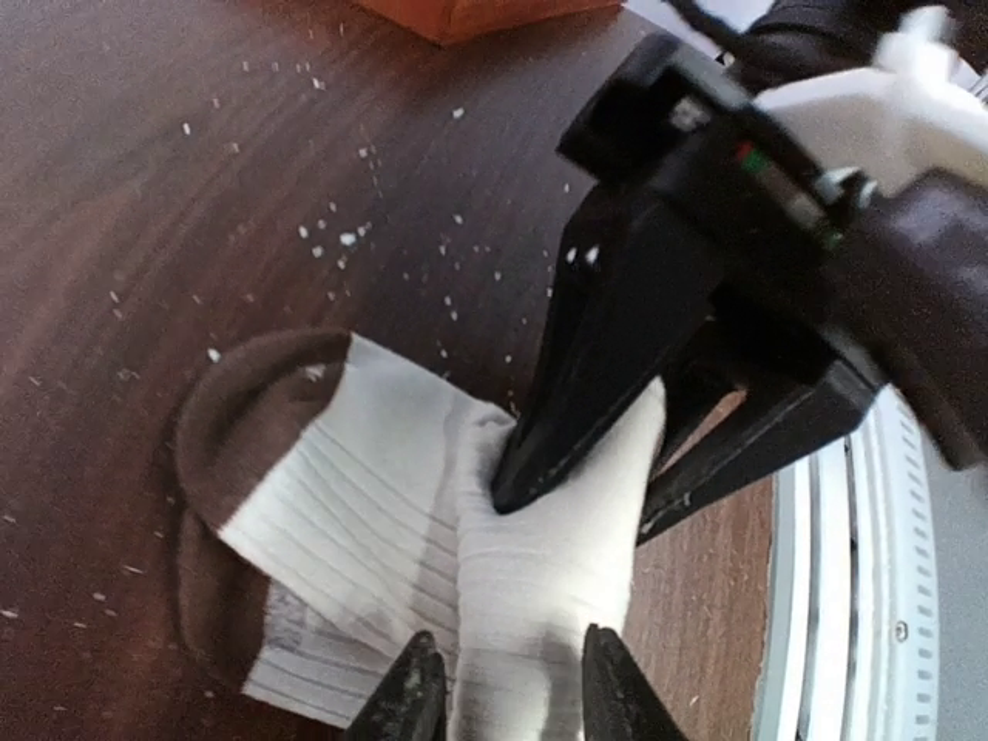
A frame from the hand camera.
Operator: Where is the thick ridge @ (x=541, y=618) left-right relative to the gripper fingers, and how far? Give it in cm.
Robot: 0.6 right
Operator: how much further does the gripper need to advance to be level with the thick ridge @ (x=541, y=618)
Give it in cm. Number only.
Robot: 0.7
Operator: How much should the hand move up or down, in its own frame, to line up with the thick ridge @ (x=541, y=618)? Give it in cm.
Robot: 0.2 up
